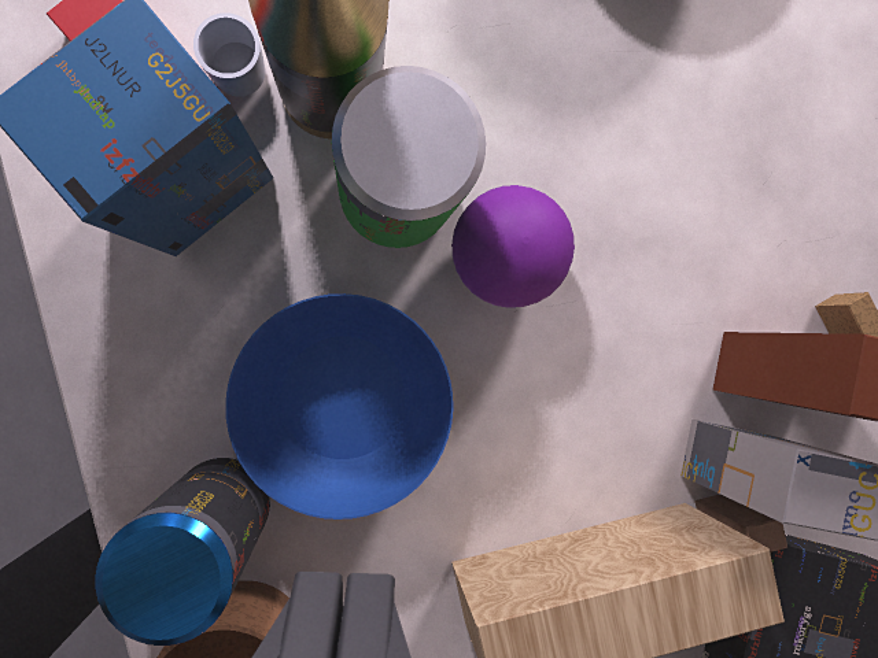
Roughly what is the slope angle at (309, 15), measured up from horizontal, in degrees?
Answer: 66°.
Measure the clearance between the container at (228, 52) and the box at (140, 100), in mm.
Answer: 8 millimetres.
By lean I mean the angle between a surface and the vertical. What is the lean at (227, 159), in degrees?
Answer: 0°.
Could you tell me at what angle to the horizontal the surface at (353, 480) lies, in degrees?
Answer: 54°.
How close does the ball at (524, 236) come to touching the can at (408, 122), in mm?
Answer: 5 millimetres.
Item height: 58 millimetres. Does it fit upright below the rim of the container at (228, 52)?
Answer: No.
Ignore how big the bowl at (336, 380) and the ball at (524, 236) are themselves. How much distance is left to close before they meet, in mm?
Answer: 35 millimetres.
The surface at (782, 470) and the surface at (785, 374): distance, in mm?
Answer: 55 millimetres.
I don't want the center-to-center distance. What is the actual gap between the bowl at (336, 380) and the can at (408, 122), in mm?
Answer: 32 millimetres.
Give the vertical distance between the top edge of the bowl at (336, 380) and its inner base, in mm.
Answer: 47 millimetres.
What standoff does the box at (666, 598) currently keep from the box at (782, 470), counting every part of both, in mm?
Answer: 16 millimetres.
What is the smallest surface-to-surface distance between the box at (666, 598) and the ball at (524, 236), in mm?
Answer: 138 millimetres.
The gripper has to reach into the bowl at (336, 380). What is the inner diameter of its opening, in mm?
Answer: 114 millimetres.
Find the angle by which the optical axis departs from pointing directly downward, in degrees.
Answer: 6°.
